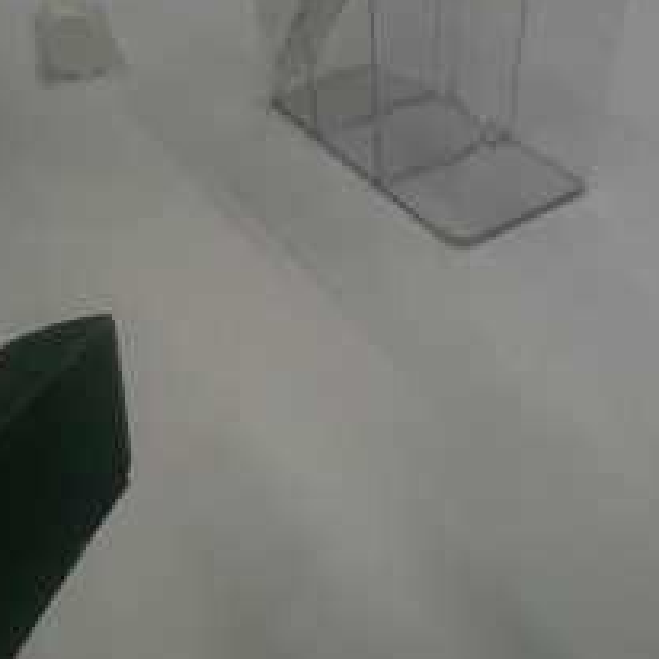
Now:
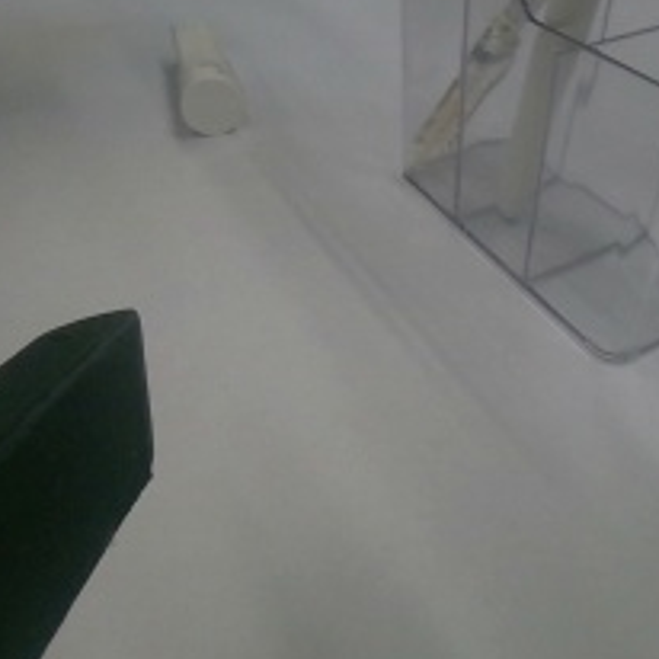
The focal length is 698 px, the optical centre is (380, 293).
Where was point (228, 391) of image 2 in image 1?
[78, 301]
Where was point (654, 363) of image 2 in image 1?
[503, 247]
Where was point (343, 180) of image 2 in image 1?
[212, 110]
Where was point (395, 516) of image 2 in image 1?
[237, 396]
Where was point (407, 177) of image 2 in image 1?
[274, 101]
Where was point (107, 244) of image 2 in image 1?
out of view
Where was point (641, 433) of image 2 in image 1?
[485, 307]
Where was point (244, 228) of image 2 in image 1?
[107, 158]
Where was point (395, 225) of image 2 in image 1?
[259, 146]
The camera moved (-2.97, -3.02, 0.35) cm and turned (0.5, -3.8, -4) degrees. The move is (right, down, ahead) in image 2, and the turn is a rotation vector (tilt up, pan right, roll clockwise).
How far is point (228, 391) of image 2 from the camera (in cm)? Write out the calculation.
Same point in image 1: (78, 301)
Lens distortion: small
Without the rotation = (78, 301) rotated by (-0.5, 3.8, 4) degrees = (131, 288)
Parallax in y = 288 - 391 = -103 px
Pixels from centre = 288 - 293 = -5 px
Depth = (focal length * move down - pixels from centre * move ahead) / parallax = (698 * (-3.02) - (-5) * 0.35) / (-103) = (-2107.96 - (-1.75)) / (-103) = -2106.21 / (-103) = 20.4 cm
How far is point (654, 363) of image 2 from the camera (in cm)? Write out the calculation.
Same point in image 1: (503, 247)
Lens distortion: small
Without the rotation = (503, 247) rotated by (-0.5, 3.8, 4) degrees = (554, 263)
Parallax in x = 554 - 654 = -100 px
Pixels from centre = 554 - 380 = 174 px
Depth = (focal length * move right - pixels from centre * move ahead) / parallax = (698 * (-2.97) - 174 * 0.35) / (-100) = (-2073.06 - 60.9) / (-100) = -2133.96 / (-100) = 21.3 cm
